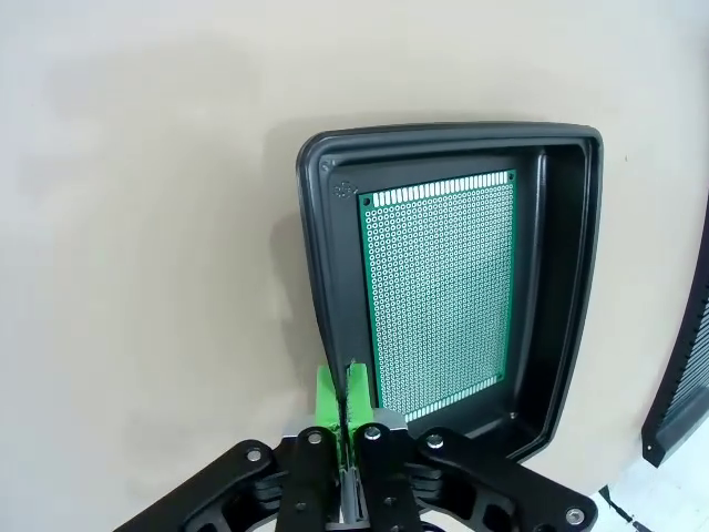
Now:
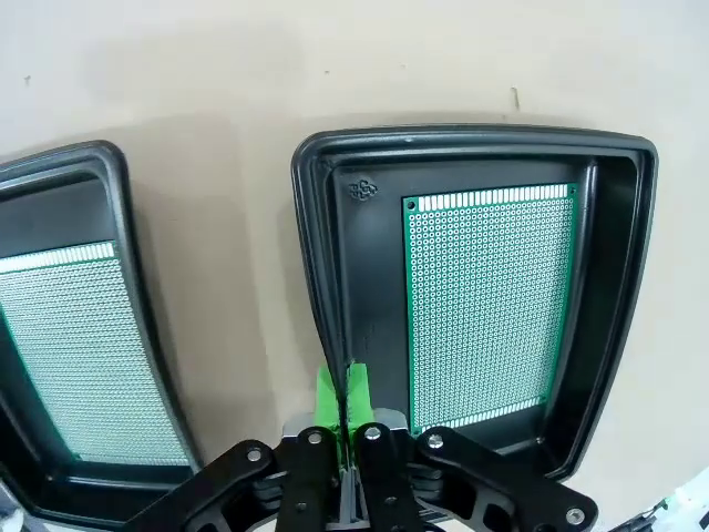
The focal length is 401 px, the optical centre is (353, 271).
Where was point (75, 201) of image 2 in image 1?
out of view
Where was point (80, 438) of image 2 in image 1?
out of view
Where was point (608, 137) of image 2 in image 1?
moved
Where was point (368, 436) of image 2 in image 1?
on the gripper
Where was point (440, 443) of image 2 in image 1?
on the gripper
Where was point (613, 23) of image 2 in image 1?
out of view
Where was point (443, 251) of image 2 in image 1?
moved
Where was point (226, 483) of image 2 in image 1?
on the gripper
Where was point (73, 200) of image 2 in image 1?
out of view
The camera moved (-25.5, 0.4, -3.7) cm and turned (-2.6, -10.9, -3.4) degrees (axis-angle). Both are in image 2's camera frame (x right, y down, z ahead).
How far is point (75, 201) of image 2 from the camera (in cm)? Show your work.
Same point in image 1: out of view, so can't triangulate
Depth ≈ 12.1 cm
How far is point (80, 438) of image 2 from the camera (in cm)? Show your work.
Same point in image 1: out of view, so can't triangulate
Depth ≈ 15.8 cm
